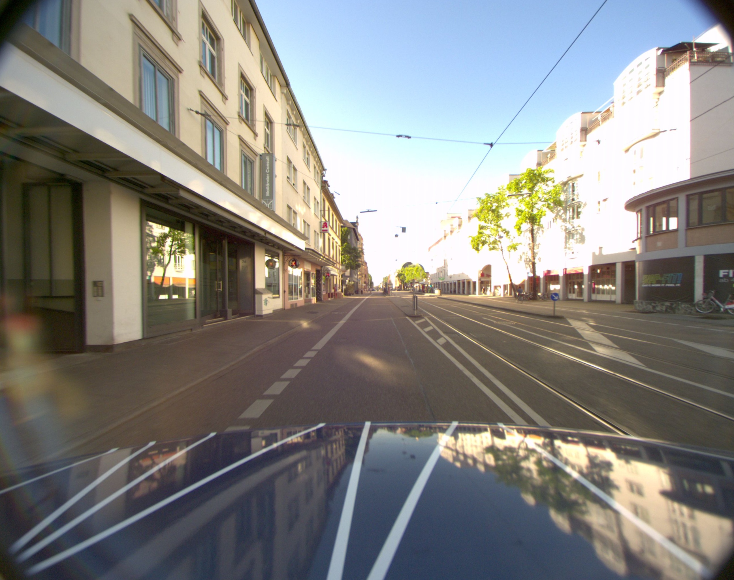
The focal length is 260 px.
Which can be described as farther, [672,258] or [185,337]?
[672,258]

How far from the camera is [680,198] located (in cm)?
1311

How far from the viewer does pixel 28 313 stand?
5.31 m

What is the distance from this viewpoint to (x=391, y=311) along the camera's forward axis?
17431 mm

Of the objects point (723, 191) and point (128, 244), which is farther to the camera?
point (723, 191)

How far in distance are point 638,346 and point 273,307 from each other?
14.4m

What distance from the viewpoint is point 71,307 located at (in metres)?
5.25

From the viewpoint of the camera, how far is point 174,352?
619 centimetres

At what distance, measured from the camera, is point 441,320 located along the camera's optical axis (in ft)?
43.2

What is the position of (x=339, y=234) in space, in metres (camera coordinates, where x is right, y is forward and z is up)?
(-4.25, 37.46, 8.48)

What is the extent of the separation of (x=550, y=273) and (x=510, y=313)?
63.3ft

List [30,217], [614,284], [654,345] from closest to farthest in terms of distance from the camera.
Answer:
1. [30,217]
2. [654,345]
3. [614,284]

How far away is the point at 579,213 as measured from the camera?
26.3m

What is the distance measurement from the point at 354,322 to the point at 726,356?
11265 millimetres

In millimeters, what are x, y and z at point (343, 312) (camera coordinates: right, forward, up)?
(-1625, 16840, -1269)

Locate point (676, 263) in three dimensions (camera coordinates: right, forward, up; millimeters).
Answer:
(15898, 13286, 1503)

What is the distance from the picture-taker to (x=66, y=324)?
538 centimetres

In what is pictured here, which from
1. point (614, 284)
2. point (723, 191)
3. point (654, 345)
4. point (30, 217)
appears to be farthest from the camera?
point (614, 284)

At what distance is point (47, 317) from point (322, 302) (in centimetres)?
1929

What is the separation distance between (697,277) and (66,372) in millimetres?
23126

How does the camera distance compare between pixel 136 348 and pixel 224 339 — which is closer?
pixel 136 348

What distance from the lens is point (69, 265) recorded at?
5.23 metres

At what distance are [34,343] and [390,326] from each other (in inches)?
393
